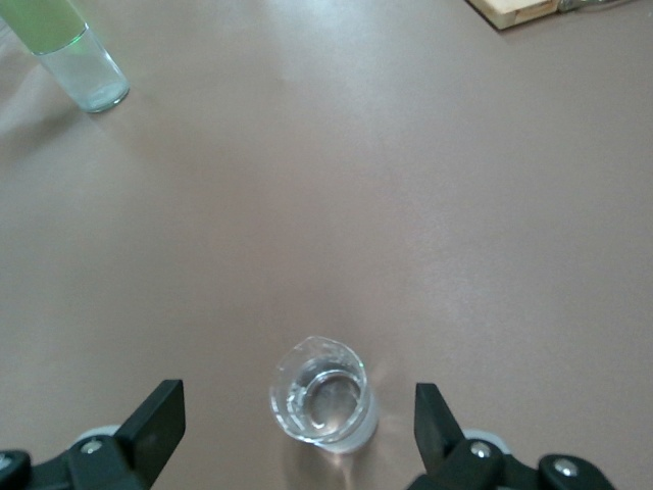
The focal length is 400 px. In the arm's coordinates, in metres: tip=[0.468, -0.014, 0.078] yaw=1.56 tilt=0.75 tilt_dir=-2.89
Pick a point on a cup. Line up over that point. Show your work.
Cup: pixel (322, 403)
Going straight down, the gripper lands at: (344, 425)
Gap right in the picture ~ -0.013 m
Gap up in the picture ~ 0.013 m
Picture right, in the arm's axes = (cos(yaw), sin(yaw)) = (cos(1.56), sin(1.56)) = (0.011, 1.000)
Picture up, in the arm's axes = (-sin(yaw), cos(yaw)) = (-1.000, 0.011)
Move = gap right * picture right + gap up * picture up = -0.013 * (0.011, 1.000) + 0.013 * (-1.000, 0.011) = (-0.013, -0.013) m
Goal = tip + move = (0.468, -0.014) + (-0.013, -0.013) = (0.455, -0.027) m
Distance to move = sqrt((-0.013)**2 + (-0.013)**2) = 0.018 m
Lined up before the move (within 0.02 m)? 0.018 < 0.02, so yes
